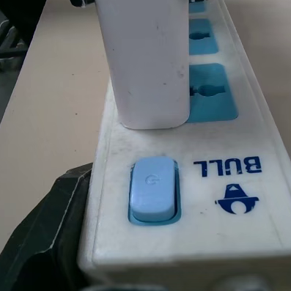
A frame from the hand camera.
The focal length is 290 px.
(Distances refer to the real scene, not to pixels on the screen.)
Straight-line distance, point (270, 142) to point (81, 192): 5.2 centimeters.
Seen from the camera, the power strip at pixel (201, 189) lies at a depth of 7.1 centimeters.
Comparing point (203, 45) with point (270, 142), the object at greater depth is point (203, 45).
